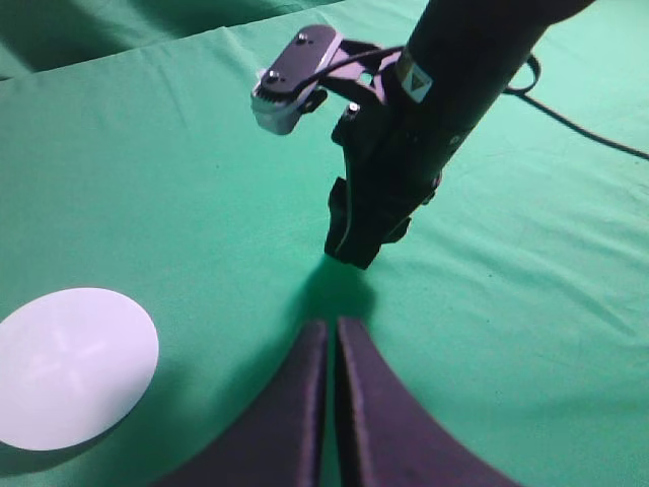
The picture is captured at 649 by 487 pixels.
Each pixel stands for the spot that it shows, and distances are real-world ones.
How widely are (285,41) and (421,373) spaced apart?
0.461 meters

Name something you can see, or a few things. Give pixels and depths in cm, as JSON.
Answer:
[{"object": "plate", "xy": [71, 366], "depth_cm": 34.7}]

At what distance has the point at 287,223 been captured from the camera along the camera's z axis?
437 mm

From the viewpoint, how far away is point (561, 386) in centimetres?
33.6

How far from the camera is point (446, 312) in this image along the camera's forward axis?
0.374 meters

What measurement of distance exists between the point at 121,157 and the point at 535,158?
40.5 centimetres

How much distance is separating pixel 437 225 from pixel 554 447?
0.610ft

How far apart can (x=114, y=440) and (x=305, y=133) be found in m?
0.325

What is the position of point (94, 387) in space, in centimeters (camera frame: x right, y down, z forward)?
(-15.5, 10.9, 33.9)

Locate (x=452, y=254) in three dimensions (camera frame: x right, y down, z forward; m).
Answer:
(0.104, 0.024, 0.408)

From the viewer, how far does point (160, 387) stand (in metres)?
0.343

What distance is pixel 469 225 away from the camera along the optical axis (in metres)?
0.427

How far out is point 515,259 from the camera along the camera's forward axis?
1.322 feet

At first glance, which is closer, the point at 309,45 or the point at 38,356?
the point at 309,45

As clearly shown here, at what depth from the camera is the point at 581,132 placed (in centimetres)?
49.8

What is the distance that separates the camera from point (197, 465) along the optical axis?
0.208 ft

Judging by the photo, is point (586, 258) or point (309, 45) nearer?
point (309, 45)

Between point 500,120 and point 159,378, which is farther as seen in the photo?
point 500,120
